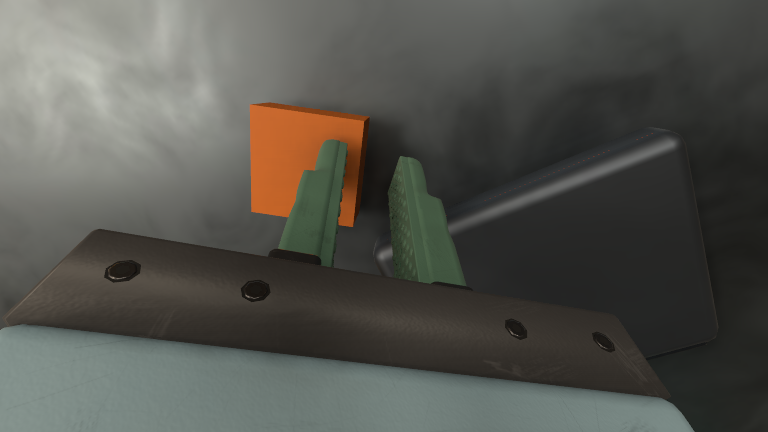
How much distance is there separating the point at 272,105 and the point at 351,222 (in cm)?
6.5

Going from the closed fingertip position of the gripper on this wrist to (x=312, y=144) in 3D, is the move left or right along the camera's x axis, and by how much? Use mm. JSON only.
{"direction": "left", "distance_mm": 25}

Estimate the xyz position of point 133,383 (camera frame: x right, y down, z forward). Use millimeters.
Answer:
(-31, 21, 42)

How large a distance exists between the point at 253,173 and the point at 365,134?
0.055 metres

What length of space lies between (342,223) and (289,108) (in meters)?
0.058

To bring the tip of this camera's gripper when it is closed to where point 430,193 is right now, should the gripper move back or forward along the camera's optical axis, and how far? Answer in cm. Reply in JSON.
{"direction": "forward", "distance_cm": 2.5}

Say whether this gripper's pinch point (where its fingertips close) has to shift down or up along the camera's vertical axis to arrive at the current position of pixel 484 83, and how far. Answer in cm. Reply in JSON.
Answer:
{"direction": "up", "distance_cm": 4.0}

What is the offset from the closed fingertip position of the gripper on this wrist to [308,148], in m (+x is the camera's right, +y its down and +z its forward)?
(-0.027, -0.009, -0.001)

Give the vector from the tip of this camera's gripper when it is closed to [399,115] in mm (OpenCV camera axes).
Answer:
(14, -27, 12)

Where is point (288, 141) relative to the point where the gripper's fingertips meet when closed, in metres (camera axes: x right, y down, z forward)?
(-0.036, -0.012, -0.002)

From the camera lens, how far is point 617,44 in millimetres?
145

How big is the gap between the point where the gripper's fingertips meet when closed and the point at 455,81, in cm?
5.7

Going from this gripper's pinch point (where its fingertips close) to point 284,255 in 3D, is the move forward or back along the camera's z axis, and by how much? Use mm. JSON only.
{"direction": "back", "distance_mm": 73}

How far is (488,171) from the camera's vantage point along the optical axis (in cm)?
16.9

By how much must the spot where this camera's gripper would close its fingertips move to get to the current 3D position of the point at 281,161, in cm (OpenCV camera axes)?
(-4.0, -0.3, 0.2)

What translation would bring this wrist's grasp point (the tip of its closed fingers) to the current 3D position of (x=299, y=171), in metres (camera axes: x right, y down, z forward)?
(-0.032, 0.001, 0.003)

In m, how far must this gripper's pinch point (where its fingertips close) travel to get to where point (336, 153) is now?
0.023

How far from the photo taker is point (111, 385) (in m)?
0.041

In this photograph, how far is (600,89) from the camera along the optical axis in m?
0.152

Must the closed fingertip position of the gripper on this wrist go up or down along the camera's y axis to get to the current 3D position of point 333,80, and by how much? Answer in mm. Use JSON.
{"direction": "up", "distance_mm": 43}
